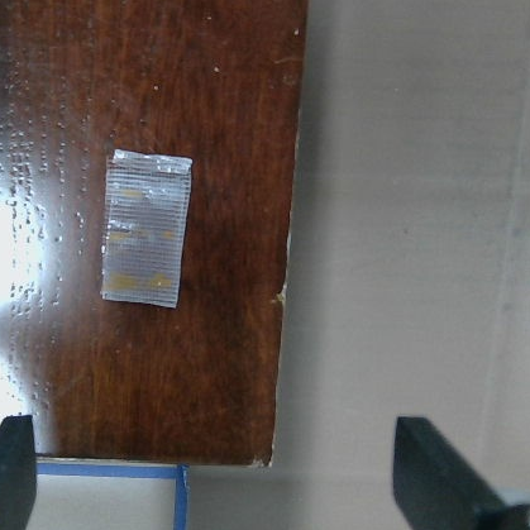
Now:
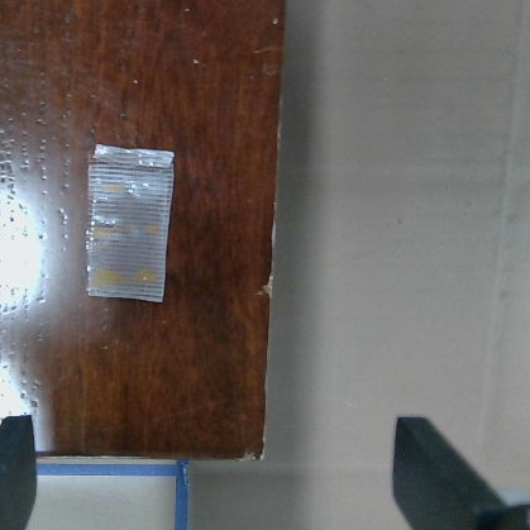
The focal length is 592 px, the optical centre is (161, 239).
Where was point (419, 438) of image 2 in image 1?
on the gripper
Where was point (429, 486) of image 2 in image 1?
on the gripper
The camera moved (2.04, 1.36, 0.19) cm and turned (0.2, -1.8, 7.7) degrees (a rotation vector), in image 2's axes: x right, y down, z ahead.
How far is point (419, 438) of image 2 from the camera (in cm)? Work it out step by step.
Same point in image 1: it moves with the camera, so can't triangulate
Depth ~ 12.9 cm
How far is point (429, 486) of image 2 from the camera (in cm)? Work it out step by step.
Same point in image 1: it moves with the camera, so can't triangulate
Depth ~ 12.2 cm
